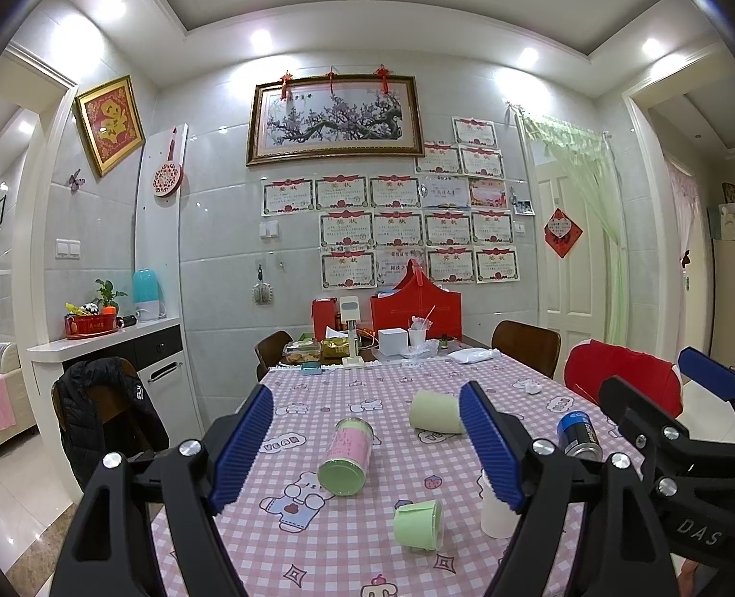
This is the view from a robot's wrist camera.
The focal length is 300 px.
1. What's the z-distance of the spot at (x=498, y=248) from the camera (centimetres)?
I'd estimate 152 cm.
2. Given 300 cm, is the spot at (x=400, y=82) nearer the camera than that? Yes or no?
Yes
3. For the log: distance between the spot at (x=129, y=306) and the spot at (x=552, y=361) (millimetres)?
It comes to 1975 mm.
